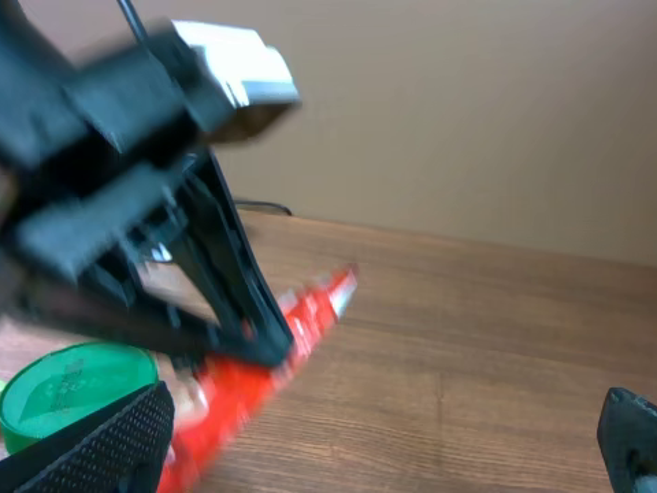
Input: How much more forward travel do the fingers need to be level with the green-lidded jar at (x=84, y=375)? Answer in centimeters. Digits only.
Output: 9.9
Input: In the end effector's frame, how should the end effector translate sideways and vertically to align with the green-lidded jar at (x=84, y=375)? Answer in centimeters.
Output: left 15.1, down 7.9
